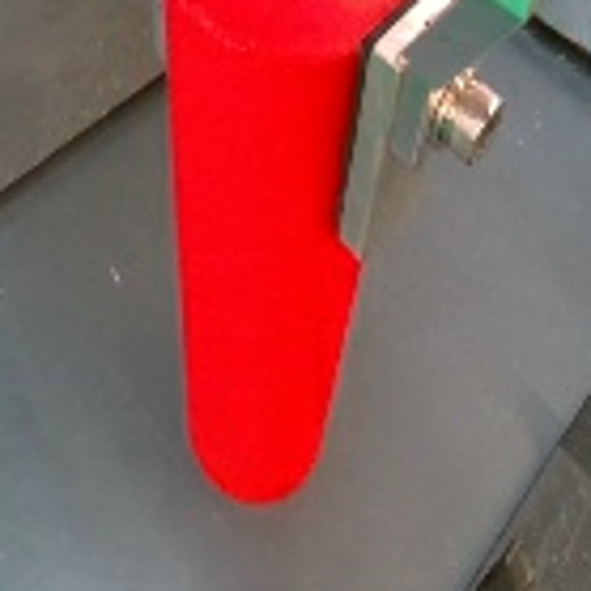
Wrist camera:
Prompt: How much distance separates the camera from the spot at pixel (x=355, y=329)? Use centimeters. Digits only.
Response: 26.7

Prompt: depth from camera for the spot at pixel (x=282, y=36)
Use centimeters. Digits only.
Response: 11.1

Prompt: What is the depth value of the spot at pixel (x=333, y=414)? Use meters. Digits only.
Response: 0.250

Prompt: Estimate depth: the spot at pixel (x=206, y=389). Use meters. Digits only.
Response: 0.190

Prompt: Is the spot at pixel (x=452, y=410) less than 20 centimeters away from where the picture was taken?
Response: no

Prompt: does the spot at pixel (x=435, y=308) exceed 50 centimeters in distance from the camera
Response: no

